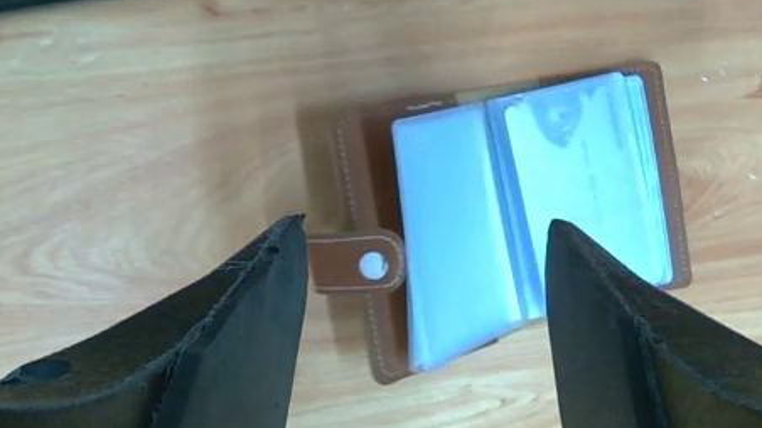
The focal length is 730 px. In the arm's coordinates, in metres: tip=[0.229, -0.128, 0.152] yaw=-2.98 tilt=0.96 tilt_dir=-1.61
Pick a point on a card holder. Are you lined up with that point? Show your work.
Card holder: pixel (356, 256)
Spot straight below the gripper: (323, 203)
Offset right in the picture: about 0.005 m
Offset up in the picture: about -0.017 m
Picture right, in the arm's axes = (cos(yaw), sin(yaw)) = (cos(-2.98), sin(-2.98)) = (-0.987, -0.161)
Picture up, in the arm's axes = (-sin(yaw), cos(yaw)) = (0.161, -0.987)
Move = offset right * picture right + offset up * picture up = 0.005 * (-0.987, -0.161) + (-0.017) * (0.161, -0.987) = (-0.008, 0.016) m
Target = tip + move = (0.229, -0.128) + (-0.008, 0.016) = (0.221, -0.112) m
Distance to move = sqrt((-0.008)^2 + 0.016^2) = 0.018 m
Lined up (within 0.02 m)? 0.018 < 0.02, so yes
